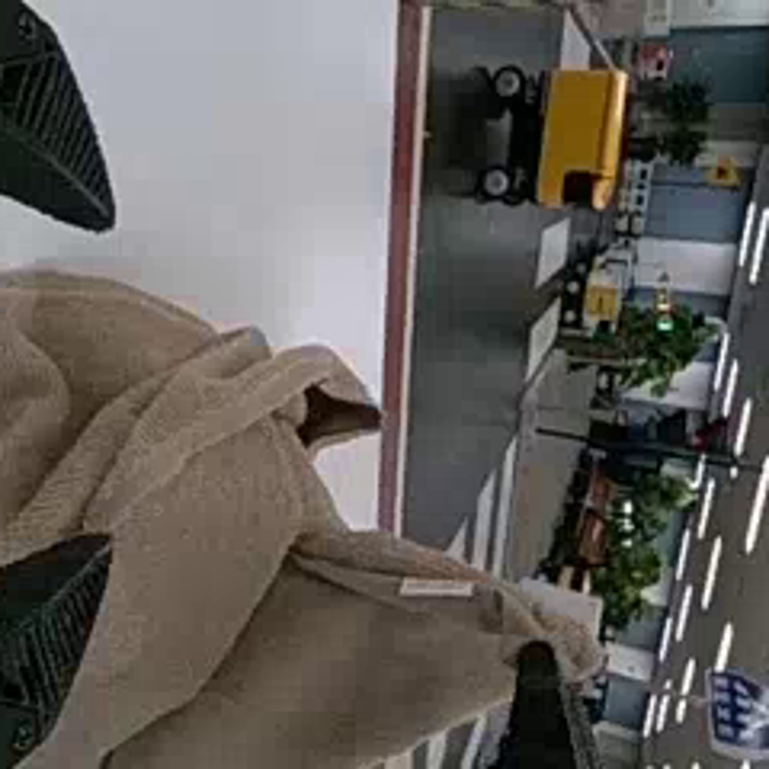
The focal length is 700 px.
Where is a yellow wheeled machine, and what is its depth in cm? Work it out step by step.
Pixel: (559, 171)
Opposite edges: (547, 206), (557, 72)
Size in pixels = √((557 - 547)² + (206 - 72)²) = 134 px
Physical size ≈ 72.2 cm
Depth = focal length × physical size / size in pixels = 700 × 72.2 / 134 = 377.2 cm
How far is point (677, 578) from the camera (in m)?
11.165
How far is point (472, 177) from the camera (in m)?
3.909
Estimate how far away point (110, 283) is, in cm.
30.2
